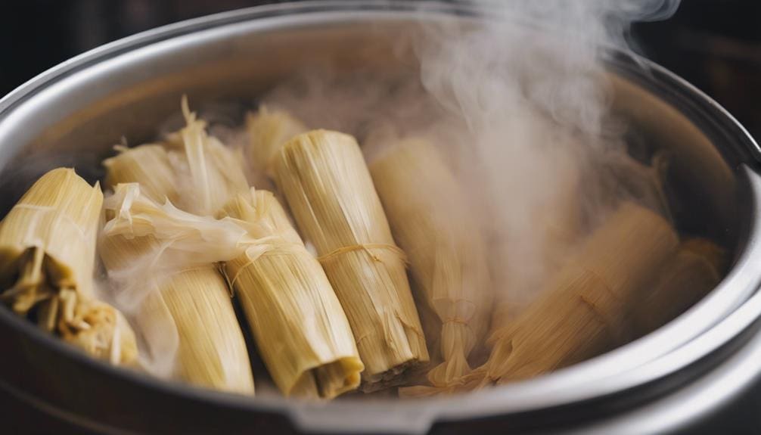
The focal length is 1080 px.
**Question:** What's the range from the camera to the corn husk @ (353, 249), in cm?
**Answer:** 52.7

